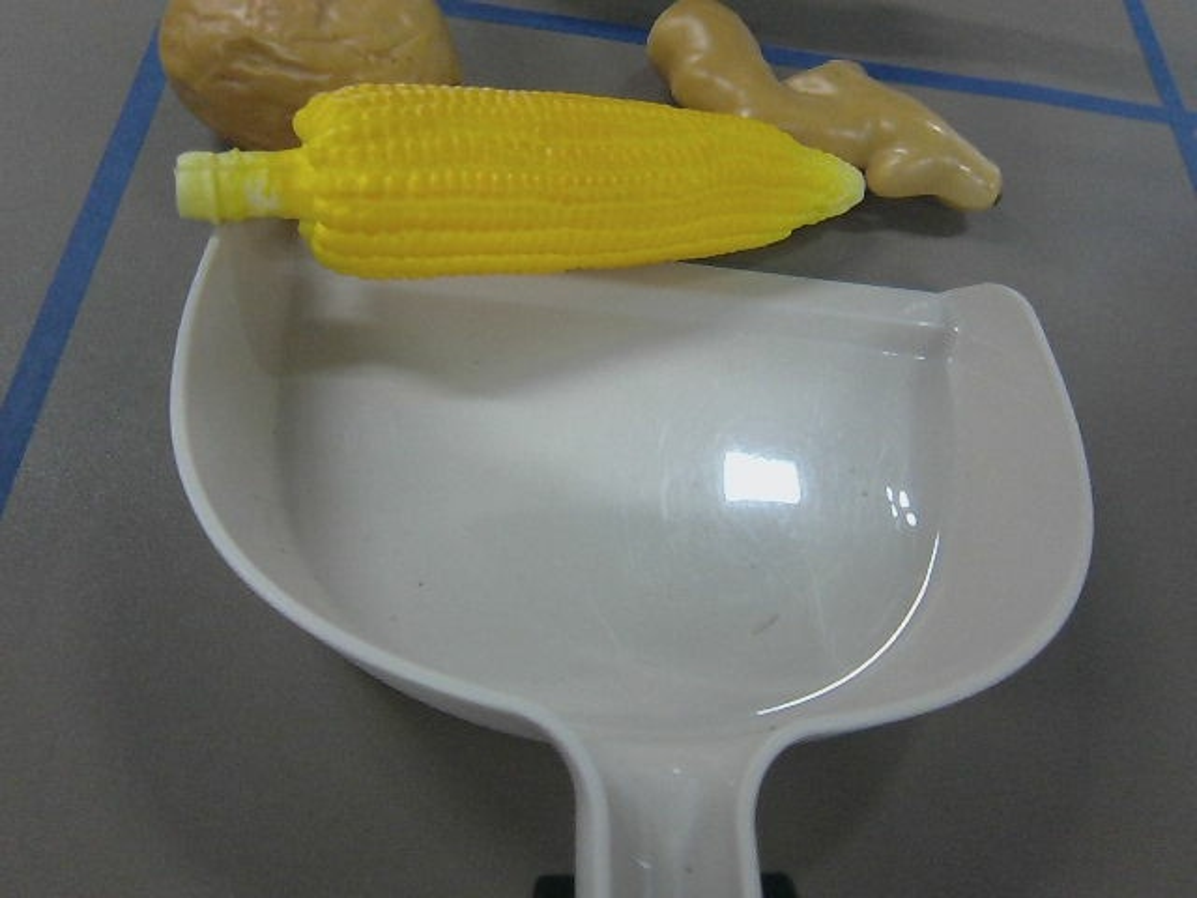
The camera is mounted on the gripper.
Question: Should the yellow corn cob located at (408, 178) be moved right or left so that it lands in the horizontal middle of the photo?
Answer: Right.

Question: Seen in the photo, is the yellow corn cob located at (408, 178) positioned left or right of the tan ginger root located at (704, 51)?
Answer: Left.

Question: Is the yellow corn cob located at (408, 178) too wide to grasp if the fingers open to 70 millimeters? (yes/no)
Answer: No.

